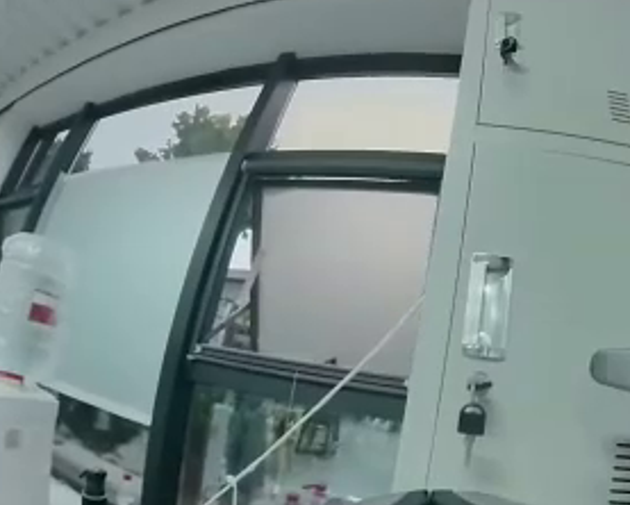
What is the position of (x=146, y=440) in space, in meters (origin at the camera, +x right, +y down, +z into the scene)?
(-0.744, 0.731, 1.315)

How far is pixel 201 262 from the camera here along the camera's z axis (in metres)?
1.421

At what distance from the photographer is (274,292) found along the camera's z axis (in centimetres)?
141.2

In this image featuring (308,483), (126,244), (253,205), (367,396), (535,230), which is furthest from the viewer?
(126,244)

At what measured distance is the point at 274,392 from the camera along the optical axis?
111.0 cm

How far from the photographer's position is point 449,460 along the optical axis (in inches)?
10.05

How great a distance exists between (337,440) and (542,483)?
984 millimetres

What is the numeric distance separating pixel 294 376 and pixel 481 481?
913 mm

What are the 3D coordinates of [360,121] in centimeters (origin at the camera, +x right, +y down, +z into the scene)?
(19.1, -61.7, 162.1)

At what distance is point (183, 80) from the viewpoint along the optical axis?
2.333 meters

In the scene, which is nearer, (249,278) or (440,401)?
(440,401)

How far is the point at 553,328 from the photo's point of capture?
0.873 ft

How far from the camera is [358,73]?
1.774m

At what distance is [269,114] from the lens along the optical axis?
1.755 meters

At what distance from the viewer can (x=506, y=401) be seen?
0.843 feet

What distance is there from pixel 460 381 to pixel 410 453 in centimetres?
8.4

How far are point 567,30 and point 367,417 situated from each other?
1043 mm

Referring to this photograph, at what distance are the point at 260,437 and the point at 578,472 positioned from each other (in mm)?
1182

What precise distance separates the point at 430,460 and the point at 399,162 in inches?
48.57

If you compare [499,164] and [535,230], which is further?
[499,164]

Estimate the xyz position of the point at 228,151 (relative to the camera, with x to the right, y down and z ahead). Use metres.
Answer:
(-0.440, -0.509, 1.816)

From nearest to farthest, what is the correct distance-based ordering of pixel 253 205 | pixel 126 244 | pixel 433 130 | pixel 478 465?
1. pixel 478 465
2. pixel 433 130
3. pixel 253 205
4. pixel 126 244

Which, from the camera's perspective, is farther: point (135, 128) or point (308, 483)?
point (135, 128)
